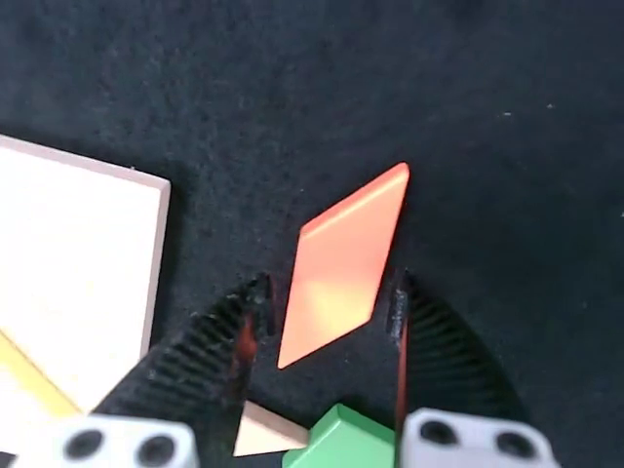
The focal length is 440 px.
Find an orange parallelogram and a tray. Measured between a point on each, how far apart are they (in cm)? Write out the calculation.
Orange parallelogram: at (341, 268), depth ≈ 13.4 cm
Tray: at (79, 245), depth ≈ 13.6 cm
Difference across the image ≈ 8.0 cm
Depth difference = 13.6 - 13.4 = 0.2 cm
Straight-line distance = sqrt(difference across the image^2 + depth difference^2) = sqrt(8.0^2 + 0.2^2) = 8.0 cm
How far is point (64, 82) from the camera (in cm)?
12.0
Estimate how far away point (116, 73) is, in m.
0.12
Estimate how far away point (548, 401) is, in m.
0.16
